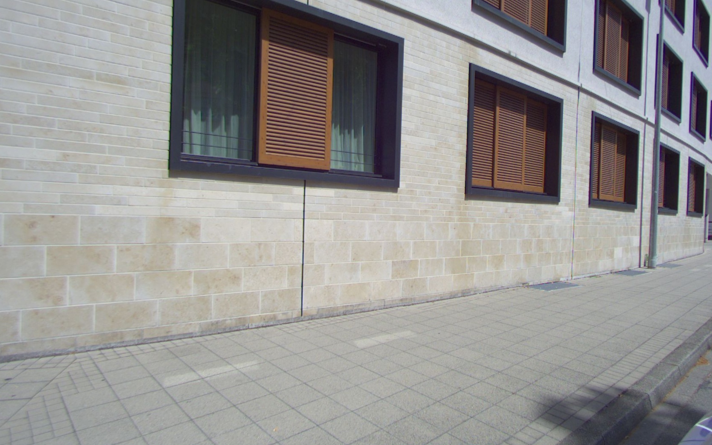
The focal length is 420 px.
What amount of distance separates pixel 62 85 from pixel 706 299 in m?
9.40

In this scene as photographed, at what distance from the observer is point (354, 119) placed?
627 cm

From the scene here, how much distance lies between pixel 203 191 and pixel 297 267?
1.40 m

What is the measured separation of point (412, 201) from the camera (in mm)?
6186

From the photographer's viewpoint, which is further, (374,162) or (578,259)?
(578,259)

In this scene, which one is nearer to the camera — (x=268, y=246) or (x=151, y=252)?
(x=151, y=252)

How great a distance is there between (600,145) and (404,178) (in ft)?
22.4

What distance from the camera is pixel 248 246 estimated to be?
485 centimetres

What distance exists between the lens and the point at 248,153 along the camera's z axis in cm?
539

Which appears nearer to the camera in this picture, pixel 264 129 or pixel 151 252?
pixel 151 252

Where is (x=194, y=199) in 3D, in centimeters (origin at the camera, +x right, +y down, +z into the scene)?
(-171, -24, 454)

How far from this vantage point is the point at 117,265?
4168 mm

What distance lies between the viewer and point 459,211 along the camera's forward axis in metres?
6.73

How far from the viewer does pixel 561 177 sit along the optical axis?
27.9 ft

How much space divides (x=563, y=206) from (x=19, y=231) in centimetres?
874

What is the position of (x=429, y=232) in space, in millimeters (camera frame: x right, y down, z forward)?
(1119, 149, 6394)

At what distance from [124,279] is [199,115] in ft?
6.63

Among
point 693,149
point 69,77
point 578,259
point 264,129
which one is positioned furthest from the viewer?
point 693,149

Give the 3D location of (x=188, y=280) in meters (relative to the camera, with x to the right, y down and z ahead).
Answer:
(-1.76, 0.58, 4.51)

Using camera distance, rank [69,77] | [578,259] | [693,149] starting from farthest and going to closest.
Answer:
[693,149], [578,259], [69,77]

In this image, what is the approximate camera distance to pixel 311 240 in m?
5.29

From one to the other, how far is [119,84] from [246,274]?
2238 millimetres

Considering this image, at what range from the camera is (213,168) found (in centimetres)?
458
